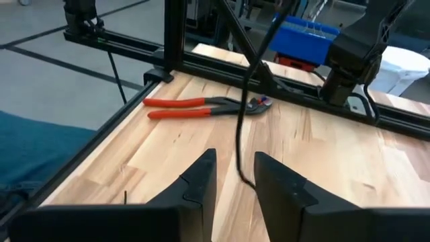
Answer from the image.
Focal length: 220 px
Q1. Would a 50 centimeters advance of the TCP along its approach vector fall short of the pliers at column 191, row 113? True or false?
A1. false

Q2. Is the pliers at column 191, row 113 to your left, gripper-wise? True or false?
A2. true

